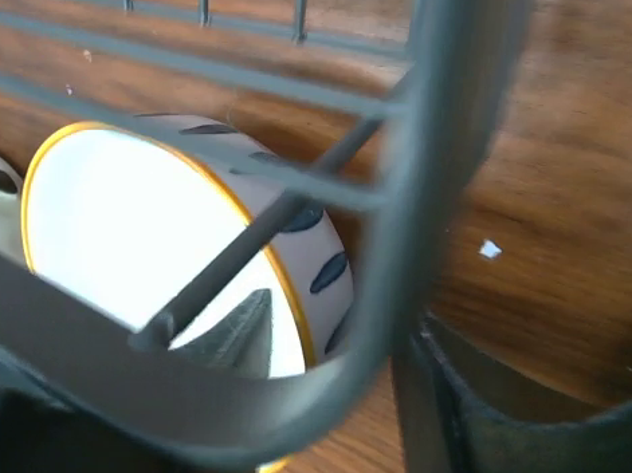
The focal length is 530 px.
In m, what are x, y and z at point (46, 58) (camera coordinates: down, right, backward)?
(-0.073, -0.111, -0.218)

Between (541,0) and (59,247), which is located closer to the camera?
(541,0)

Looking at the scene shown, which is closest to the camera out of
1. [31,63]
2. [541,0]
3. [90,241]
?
[541,0]

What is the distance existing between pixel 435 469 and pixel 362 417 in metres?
0.119

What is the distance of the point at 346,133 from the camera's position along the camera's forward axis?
0.509 ft

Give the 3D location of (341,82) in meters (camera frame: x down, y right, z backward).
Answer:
(-0.044, 0.007, -0.150)

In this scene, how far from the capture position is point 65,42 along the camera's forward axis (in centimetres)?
20.9

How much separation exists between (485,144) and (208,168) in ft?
0.226

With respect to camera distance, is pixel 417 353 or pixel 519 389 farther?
pixel 417 353

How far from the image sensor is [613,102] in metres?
0.115

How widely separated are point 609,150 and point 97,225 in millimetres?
145

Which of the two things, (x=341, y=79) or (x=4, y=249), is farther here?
(x=4, y=249)

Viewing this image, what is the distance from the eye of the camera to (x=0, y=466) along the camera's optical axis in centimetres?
3.4

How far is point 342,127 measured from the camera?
0.510 feet

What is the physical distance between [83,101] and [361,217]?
0.124 metres

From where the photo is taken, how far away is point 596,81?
116 mm

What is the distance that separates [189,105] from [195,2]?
0.111 ft

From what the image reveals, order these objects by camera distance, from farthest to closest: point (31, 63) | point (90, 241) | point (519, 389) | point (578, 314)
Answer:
1. point (31, 63)
2. point (90, 241)
3. point (578, 314)
4. point (519, 389)

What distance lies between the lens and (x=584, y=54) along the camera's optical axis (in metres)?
0.115

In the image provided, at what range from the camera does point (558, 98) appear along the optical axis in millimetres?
121

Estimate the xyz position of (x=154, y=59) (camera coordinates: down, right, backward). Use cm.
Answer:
(-6.1, -5.6, -18.4)

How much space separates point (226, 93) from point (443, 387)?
0.423 ft

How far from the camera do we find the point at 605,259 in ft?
0.420
